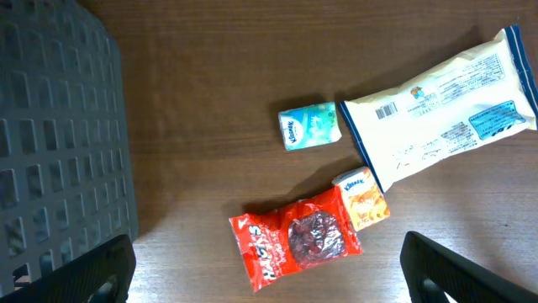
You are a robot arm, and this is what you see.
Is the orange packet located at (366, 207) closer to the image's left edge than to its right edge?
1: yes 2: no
2: no
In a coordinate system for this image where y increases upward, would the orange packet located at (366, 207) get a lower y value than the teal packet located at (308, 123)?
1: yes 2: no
1: yes
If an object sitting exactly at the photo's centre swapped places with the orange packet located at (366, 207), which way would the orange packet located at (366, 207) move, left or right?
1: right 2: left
2: left
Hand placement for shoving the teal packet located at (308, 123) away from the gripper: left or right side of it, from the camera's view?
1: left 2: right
1: left
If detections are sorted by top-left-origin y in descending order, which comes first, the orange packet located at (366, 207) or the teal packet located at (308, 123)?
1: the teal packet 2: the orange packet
2: the orange packet
